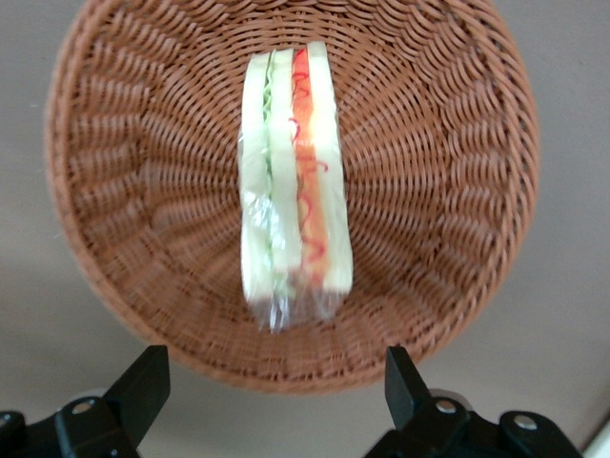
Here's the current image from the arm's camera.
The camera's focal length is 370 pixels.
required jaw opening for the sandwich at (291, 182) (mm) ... 52
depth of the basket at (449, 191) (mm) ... 254
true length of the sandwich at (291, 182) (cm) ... 15.0
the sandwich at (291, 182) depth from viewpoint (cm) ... 18.1
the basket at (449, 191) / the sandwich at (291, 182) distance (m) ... 0.128
